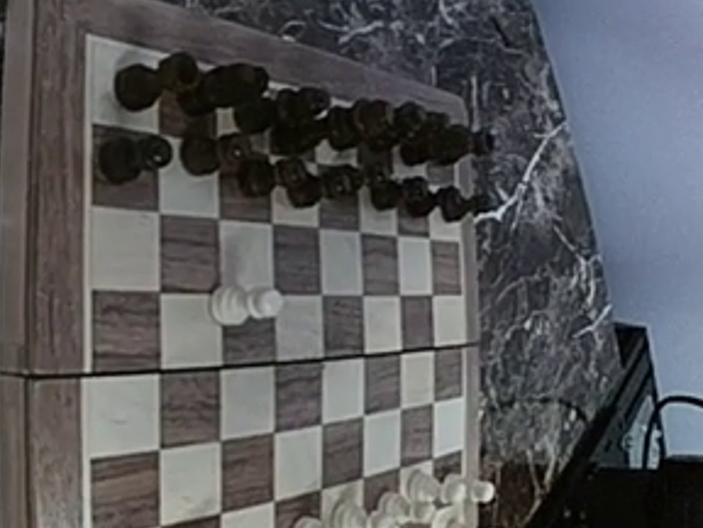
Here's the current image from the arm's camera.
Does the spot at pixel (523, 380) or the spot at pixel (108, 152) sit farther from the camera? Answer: That would be the spot at pixel (523, 380).
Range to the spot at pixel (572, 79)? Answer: 29.1 inches.
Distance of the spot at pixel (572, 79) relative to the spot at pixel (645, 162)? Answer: Close to 4.0 inches.
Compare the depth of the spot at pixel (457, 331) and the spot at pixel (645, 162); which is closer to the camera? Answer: The spot at pixel (457, 331) is closer.
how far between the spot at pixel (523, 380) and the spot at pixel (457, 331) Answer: They're about 5.6 inches apart.
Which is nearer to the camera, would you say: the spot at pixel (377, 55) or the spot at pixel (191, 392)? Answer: The spot at pixel (191, 392) is in front.
